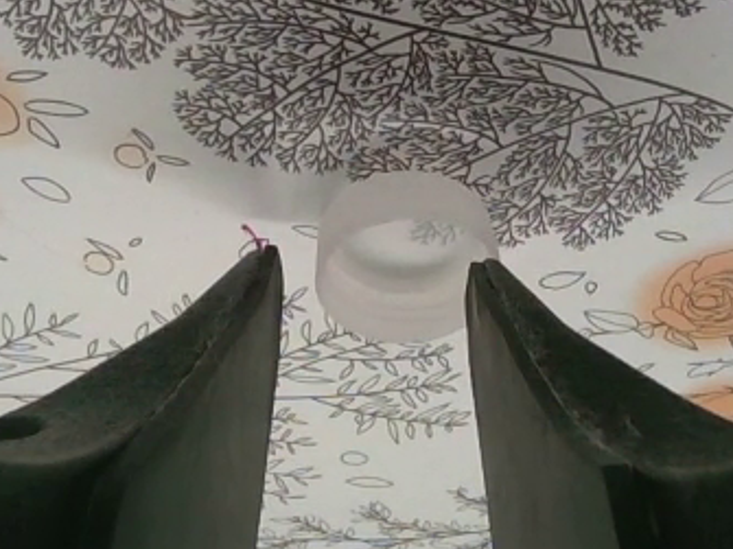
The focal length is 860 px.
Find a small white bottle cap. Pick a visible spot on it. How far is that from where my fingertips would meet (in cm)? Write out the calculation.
Where the fingertips would meet: at (372, 273), depth ≈ 14.9 cm
Small white bottle cap: at (390, 281), depth ≈ 15.4 cm
Ahead = object depth − fingertip depth = 15.4 − 14.9 = 0.5 cm
Right of the fingertips ≈ 0.3 cm
Down from the fingertips ≈ 0.2 cm
Distance = √(ahead² + right² + down²) = √(0.5² + 0.3² + 0.2²) = 0.6 cm
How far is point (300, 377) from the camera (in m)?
0.187
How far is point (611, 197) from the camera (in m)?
0.154
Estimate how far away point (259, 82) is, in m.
0.139
